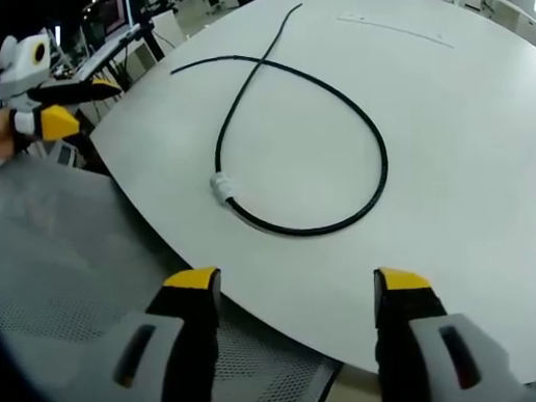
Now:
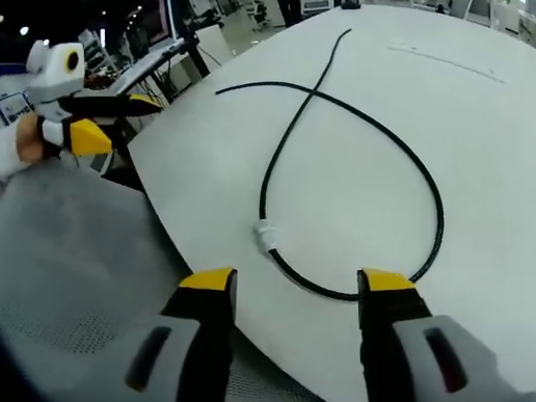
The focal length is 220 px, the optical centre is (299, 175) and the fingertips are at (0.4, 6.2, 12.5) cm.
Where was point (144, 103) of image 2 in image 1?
[106, 86]
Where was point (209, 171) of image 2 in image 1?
[166, 147]
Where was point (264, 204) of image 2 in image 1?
[219, 160]
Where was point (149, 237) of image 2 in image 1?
[121, 220]
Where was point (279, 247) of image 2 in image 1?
[235, 195]
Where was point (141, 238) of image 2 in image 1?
[114, 222]
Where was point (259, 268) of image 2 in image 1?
[219, 219]
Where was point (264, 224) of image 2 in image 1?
[220, 176]
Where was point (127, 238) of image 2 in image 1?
[100, 223]
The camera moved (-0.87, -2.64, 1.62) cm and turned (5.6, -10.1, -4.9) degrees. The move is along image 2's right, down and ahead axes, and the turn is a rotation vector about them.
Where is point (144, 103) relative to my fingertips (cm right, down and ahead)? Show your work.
Same point in image 1: (106, 86)
Lens distortion: too large to triangulate
Depth by eye ≈ 21.8 cm
Right of the camera ≈ -19.7 cm
Down from the camera ≈ -9.1 cm
From the fingertips = (right, down, depth) − fingertips = (-19.7, -9.1, 21.8) − (0.4, 6.2, 12.5) = (-20.1, -15.3, 9.3) cm
Between the fingers? no
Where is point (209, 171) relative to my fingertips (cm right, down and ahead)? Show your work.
Same point in image 1: (166, 147)
Lens distortion: too large to triangulate
Depth by eye ≈ 30.1 cm
Right of the camera ≈ -13.2 cm
Down from the camera ≈ -0.4 cm
From the fingertips = (right, down, depth) − fingertips = (-13.2, -0.4, 30.1) − (0.4, 6.2, 12.5) = (-13.6, -6.6, 17.6) cm
Between the fingers? no
